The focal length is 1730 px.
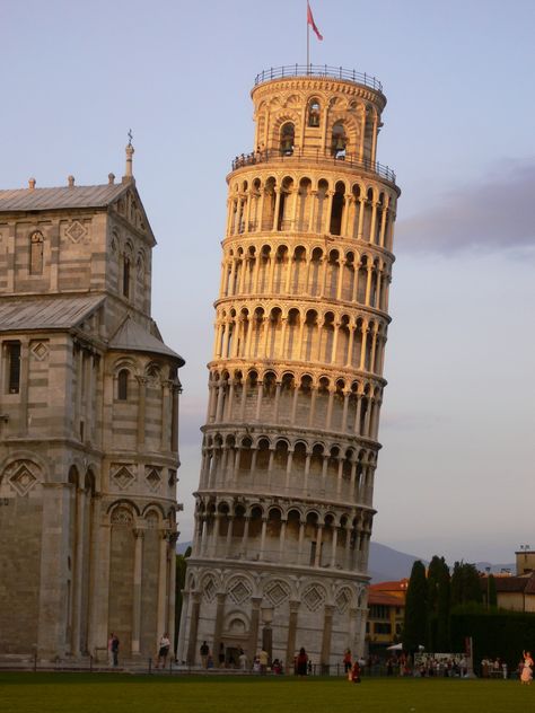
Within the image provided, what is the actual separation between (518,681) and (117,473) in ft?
60.0

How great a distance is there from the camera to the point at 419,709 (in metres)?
40.4

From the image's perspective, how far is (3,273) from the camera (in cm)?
6869

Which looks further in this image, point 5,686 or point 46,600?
point 46,600

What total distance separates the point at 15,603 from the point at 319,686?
1290 centimetres

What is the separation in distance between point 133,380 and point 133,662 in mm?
10895

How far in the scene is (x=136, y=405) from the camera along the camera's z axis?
220 ft

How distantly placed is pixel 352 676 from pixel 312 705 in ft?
67.1

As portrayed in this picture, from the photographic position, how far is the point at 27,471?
62469 millimetres

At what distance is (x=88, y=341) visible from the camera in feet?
213

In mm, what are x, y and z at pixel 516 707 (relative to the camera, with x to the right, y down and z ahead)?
(5992, 8465, 41625)

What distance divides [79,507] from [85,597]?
3.45 metres

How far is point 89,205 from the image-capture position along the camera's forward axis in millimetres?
68062

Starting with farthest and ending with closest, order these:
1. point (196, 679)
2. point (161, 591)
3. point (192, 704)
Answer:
point (161, 591)
point (196, 679)
point (192, 704)

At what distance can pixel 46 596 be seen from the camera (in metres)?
61.1

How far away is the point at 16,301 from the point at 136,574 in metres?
11.8

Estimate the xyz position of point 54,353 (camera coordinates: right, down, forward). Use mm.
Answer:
(-7768, -103, 63125)

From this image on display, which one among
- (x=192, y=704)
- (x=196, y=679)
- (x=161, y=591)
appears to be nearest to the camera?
(x=192, y=704)

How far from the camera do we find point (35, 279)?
2692 inches

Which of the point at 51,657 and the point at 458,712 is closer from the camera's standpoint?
the point at 458,712

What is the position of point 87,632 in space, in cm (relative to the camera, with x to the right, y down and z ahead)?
(-668, 1025, 6419)

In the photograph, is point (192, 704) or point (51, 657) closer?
point (192, 704)

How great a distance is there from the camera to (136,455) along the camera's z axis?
6625 cm
